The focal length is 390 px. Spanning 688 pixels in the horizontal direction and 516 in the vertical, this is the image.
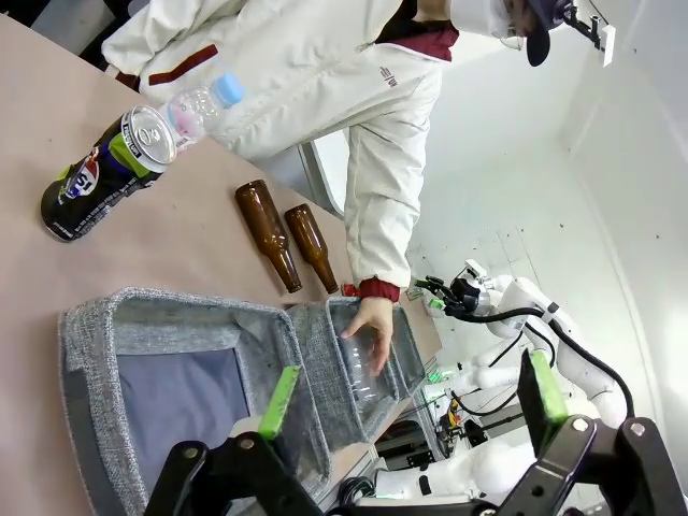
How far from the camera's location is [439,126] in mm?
2668

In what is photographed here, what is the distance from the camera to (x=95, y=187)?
0.26m

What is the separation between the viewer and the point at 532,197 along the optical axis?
3322mm

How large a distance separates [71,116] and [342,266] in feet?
2.54

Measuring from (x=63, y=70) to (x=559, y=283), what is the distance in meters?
3.66

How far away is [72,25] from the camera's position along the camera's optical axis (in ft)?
3.71

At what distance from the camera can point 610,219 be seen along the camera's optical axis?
2846 millimetres

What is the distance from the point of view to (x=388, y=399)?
729 millimetres

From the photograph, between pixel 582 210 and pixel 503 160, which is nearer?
pixel 582 210

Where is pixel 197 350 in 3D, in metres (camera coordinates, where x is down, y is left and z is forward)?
(0.095, 0.161, 0.399)

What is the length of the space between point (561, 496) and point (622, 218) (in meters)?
3.40

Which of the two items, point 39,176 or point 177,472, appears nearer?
point 177,472

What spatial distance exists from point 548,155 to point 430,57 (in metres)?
3.30

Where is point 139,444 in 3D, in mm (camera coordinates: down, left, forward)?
(154, 175, 275)

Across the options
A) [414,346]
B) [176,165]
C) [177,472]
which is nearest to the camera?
[177,472]

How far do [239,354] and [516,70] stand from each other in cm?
250.1

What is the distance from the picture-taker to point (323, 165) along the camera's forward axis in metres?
1.28

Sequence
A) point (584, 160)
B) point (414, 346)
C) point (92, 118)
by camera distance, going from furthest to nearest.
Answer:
point (584, 160) > point (414, 346) > point (92, 118)

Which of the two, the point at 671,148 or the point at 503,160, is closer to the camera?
the point at 671,148

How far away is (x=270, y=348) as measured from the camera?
1.560 ft

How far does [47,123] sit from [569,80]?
3027mm

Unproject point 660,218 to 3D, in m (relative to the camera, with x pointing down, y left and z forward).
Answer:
(-0.308, -2.157, 2.020)

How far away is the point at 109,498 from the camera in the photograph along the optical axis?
0.20m
